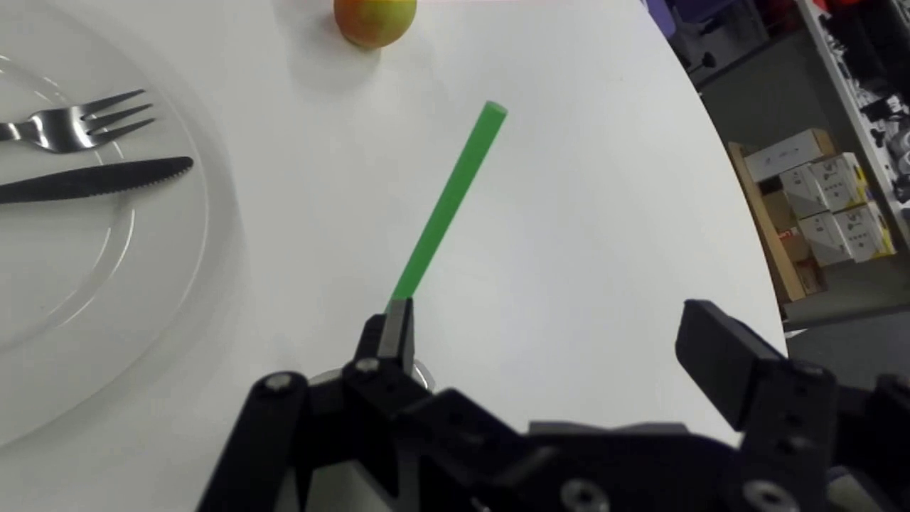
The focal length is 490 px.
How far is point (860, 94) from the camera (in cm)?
179.4
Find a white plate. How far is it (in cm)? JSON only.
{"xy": [99, 253], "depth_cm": 26.4}
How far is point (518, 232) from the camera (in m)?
0.48
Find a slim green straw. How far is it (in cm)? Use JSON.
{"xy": [491, 118], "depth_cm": 15.3}
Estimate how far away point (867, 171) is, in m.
1.72
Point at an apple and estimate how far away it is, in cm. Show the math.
Position in the image: (374, 20)
Opposite edges: (338, 24), (410, 24)
Size in the image = 410 - 338 = 72 px
Actual size ≈ 6.1 cm
Depth = focal length × actual size / size in the image = 490 × 6.1 / 72 = 41.5 cm
